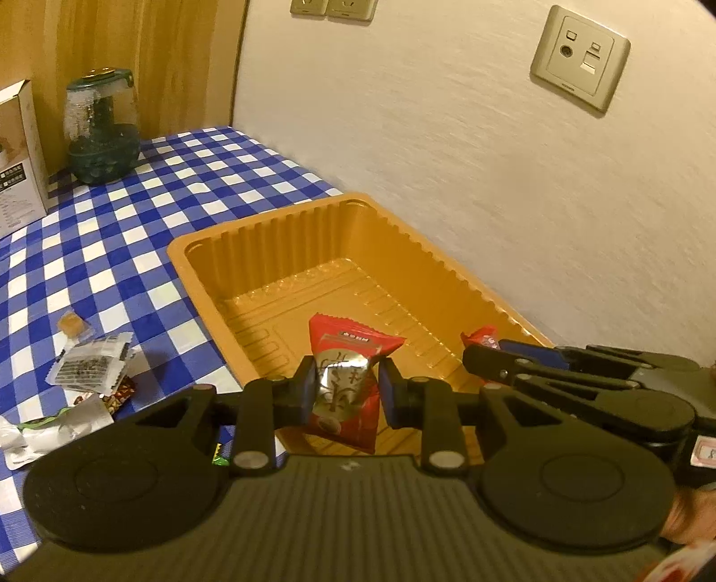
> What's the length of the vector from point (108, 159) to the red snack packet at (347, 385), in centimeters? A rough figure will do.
47 centimeters
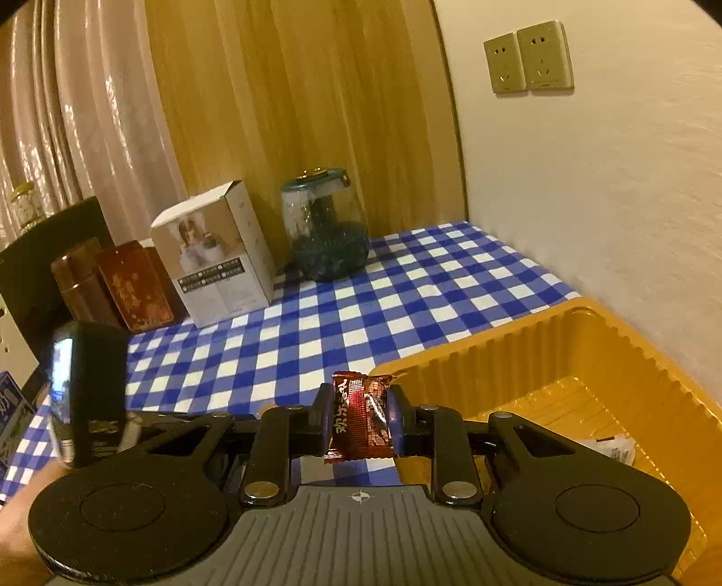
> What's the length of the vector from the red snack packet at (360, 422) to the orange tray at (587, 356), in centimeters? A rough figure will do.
24 centimeters
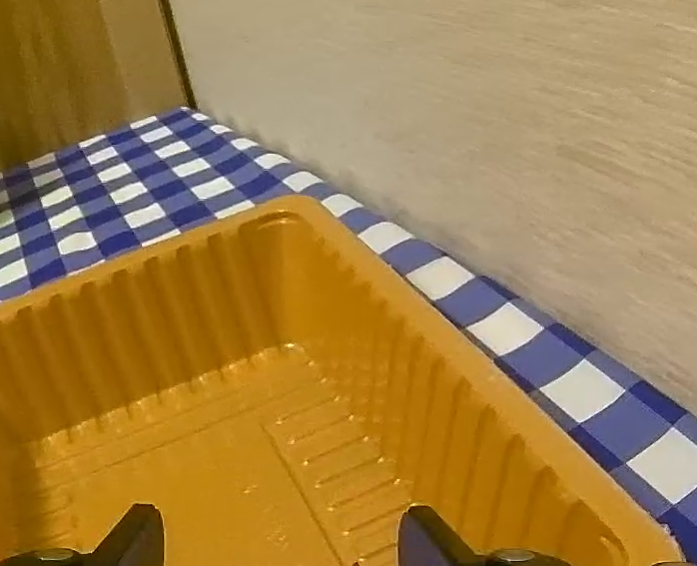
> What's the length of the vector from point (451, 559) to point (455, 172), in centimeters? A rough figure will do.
31 centimeters
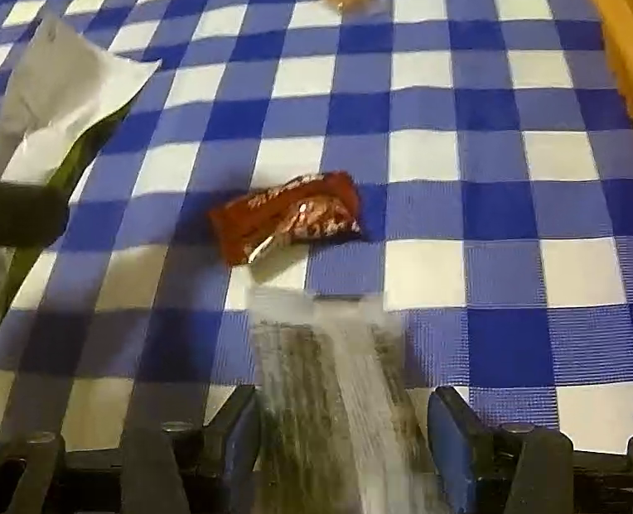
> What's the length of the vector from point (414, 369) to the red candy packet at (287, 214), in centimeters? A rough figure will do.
7 centimeters
